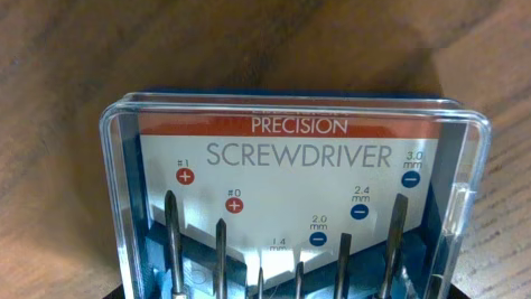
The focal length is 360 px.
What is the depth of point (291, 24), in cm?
7.2
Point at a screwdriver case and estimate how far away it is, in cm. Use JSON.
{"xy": [294, 166], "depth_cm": 7.1}
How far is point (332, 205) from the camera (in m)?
0.074
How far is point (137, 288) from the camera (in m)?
0.076
